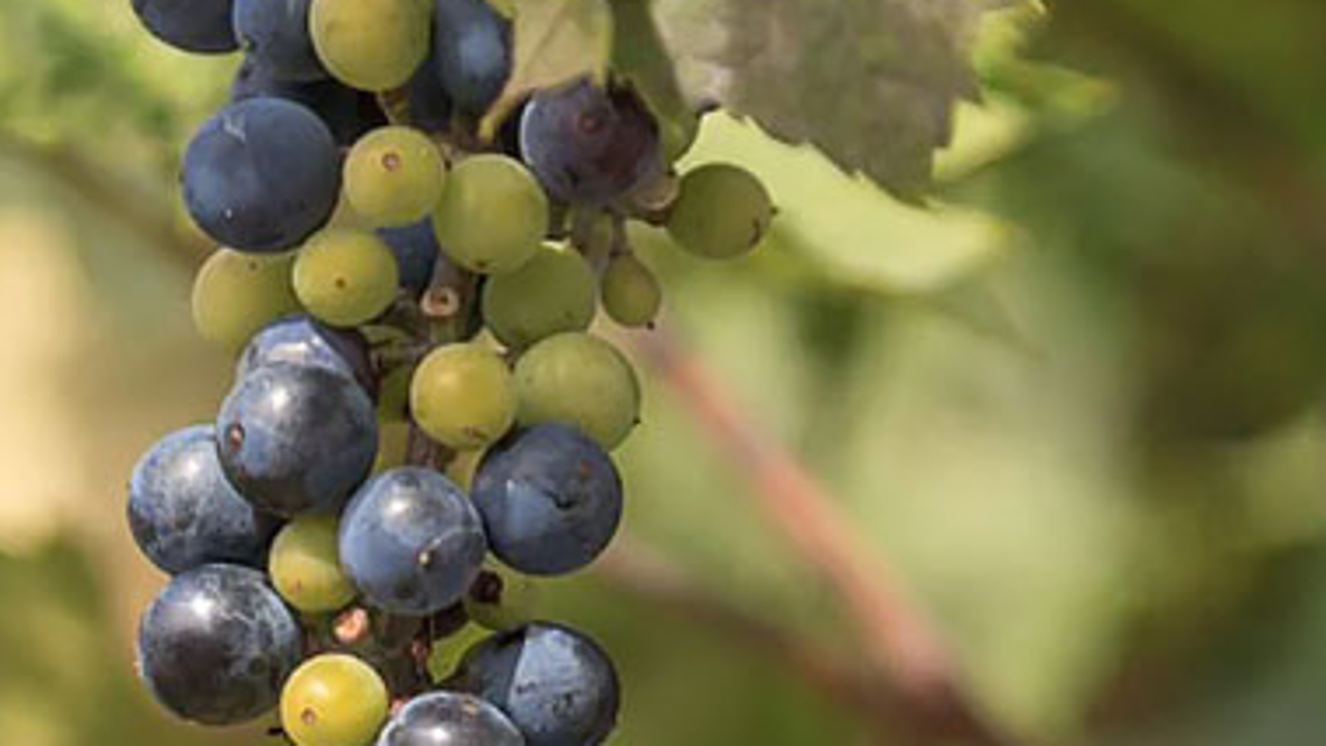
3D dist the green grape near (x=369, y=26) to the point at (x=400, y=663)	62 mm
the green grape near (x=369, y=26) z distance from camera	424 mm
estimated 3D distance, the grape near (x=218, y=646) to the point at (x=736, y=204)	73 mm
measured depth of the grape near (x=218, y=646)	412 mm
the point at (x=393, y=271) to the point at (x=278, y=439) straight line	23 mm
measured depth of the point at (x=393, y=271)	425 mm
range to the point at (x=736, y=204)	445 mm
